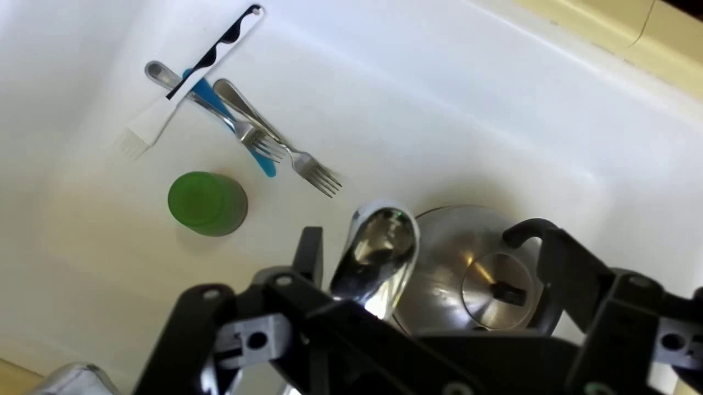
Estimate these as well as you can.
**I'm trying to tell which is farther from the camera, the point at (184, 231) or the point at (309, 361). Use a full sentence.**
Of the point at (184, 231) and the point at (309, 361), the one sitting further away is the point at (184, 231).

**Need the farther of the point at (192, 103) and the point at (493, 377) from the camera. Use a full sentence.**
Out of the point at (192, 103) and the point at (493, 377), the one further from the camera is the point at (192, 103).

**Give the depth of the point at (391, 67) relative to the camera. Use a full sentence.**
The distance from the camera to the point at (391, 67) is 0.535 metres.

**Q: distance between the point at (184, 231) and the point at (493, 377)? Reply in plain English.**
Straight-line distance, the point at (184, 231) to the point at (493, 377): 0.488 metres.

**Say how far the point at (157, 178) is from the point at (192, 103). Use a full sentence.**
From the point at (157, 178) to the point at (192, 103) it is 0.105 metres.

